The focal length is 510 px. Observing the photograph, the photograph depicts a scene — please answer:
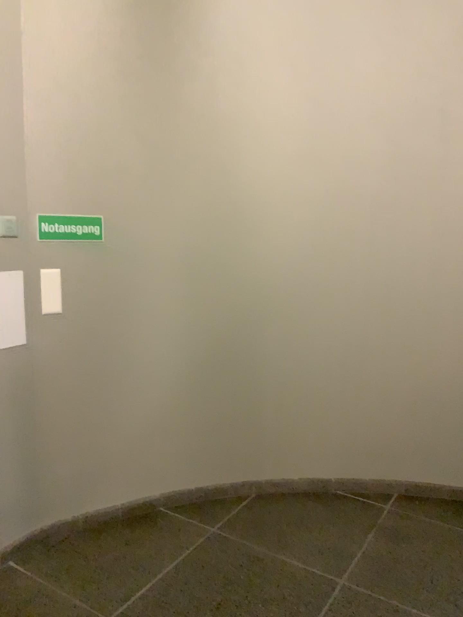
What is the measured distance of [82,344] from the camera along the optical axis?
2.47 metres

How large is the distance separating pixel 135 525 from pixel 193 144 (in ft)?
6.35

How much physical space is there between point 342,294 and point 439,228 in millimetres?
620

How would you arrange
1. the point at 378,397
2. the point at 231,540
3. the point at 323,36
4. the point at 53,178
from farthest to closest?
the point at 378,397 → the point at 323,36 → the point at 231,540 → the point at 53,178

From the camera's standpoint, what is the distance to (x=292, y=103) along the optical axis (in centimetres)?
267

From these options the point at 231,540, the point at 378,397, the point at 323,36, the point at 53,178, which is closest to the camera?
the point at 53,178

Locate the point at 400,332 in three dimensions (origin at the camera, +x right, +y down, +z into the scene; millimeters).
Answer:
(953, 173, 2881)

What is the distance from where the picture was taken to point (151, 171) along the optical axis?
8.27 feet

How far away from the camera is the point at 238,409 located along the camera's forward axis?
2877 millimetres

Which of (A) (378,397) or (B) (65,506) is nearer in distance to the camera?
(B) (65,506)

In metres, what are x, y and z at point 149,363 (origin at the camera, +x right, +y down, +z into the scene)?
(-0.42, 0.32, 2.66)

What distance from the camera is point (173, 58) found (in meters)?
2.48

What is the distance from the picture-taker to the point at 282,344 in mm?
2869

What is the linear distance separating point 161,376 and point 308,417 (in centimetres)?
89

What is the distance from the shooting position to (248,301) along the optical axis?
2795 mm

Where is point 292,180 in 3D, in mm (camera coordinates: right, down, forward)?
(327, -645, 2738)

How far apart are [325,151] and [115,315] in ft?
4.57

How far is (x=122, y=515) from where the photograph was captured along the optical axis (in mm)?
2645

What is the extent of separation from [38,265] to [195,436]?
4.07 ft

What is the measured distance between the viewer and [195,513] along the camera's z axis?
270cm

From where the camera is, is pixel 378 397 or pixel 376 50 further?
pixel 378 397

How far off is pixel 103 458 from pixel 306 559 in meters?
1.10

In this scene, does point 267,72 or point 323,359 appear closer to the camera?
point 267,72
